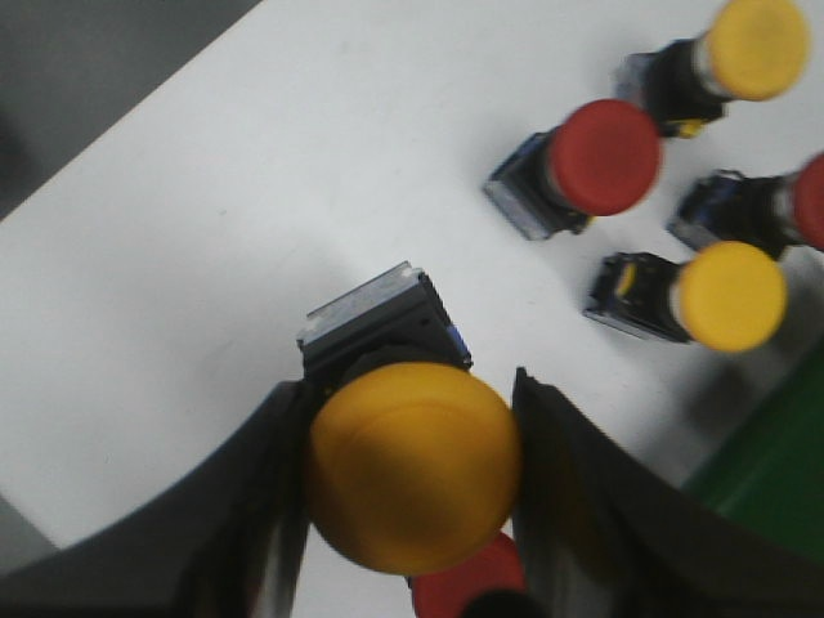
If one person said the yellow button at (730,289) is left of the red button at (605,151) and another said the red button at (605,151) is left of the yellow button at (730,289), which claim would be right, the second claim or the first claim? Answer: the second claim
If a zoomed-in crop is centered on the yellow button at (730,289) and I want it on the red button at (605,151) instead, which way do I slide the crop, right or left? Answer: left
